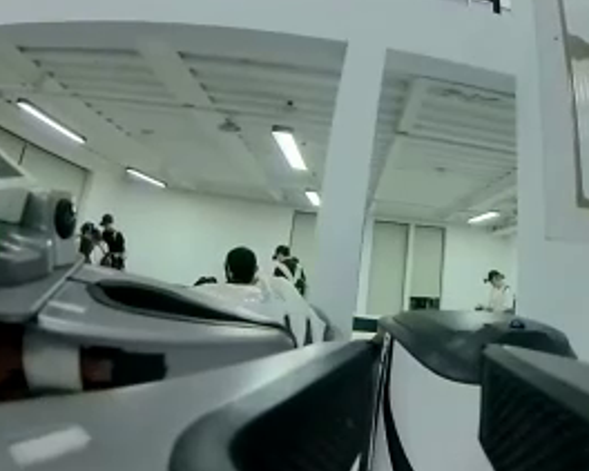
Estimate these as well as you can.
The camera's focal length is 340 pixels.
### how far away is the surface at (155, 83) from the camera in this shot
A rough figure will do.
approx. 293 cm

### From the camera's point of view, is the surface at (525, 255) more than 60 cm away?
yes

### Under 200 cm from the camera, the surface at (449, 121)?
no

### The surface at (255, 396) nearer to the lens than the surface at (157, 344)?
yes

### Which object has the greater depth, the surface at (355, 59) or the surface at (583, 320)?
the surface at (355, 59)

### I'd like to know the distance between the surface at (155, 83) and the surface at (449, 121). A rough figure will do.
approx. 261 cm

